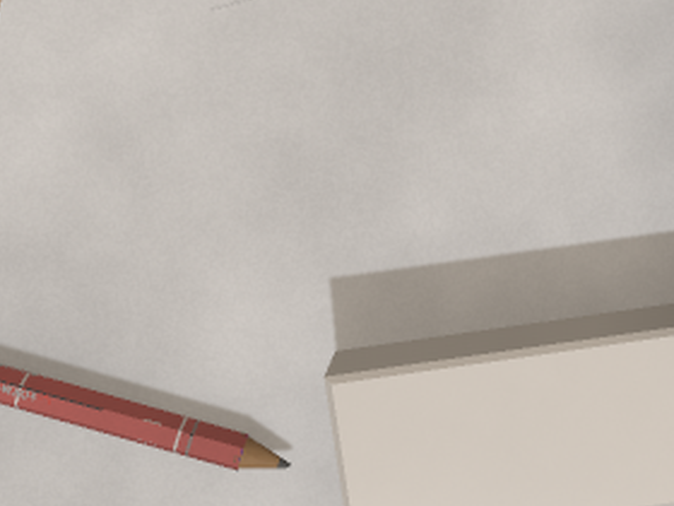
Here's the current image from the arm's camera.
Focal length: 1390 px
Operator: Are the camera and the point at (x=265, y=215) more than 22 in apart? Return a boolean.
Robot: False
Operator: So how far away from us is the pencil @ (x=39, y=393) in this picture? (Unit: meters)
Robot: Roughly 0.294 m.
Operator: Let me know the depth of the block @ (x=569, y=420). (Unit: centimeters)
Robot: Roughly 26.8 cm.
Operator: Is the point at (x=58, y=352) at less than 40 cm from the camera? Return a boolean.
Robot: True
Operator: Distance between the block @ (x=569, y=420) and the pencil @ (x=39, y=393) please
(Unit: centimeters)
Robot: Roughly 10.6 cm.
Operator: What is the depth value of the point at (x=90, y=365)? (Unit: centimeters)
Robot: Roughly 30.0 cm.
